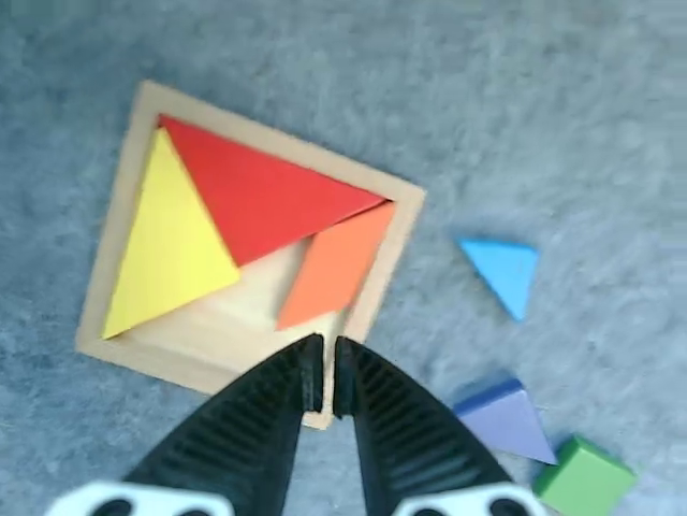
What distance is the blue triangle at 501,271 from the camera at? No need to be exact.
Depth: 21 cm.

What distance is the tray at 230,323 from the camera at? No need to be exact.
Depth: 22 cm.

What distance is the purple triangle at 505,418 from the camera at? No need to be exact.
Depth: 23 cm.

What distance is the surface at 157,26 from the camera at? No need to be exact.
Depth: 19 cm.

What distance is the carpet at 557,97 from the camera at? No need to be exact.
Depth: 20 cm.

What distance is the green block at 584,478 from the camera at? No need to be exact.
Depth: 23 cm.

